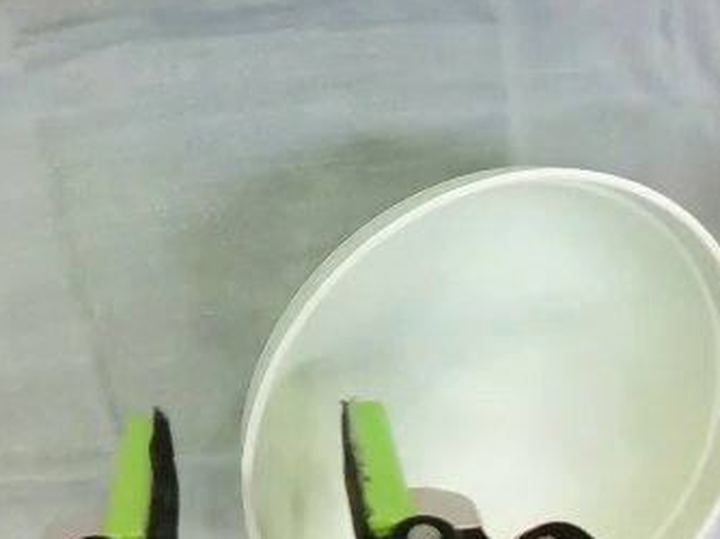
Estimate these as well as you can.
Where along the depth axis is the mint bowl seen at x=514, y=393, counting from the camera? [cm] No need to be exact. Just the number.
18
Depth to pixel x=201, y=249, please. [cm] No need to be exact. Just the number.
18
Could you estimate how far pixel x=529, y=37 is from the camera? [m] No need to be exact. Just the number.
0.18
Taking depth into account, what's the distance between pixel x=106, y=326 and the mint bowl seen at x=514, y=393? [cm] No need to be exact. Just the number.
10
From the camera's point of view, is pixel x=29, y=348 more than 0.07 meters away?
Yes
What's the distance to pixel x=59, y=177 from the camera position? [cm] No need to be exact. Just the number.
17
